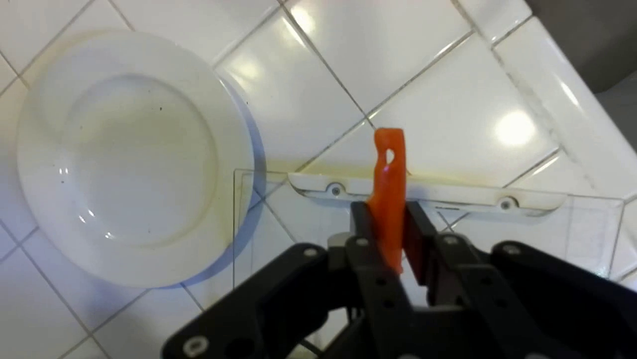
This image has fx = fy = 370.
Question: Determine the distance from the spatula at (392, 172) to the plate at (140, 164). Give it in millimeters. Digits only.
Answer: 246

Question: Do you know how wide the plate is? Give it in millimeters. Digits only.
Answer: 194

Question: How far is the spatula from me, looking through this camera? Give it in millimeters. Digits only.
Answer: 159

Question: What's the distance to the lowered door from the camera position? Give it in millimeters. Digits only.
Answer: 294

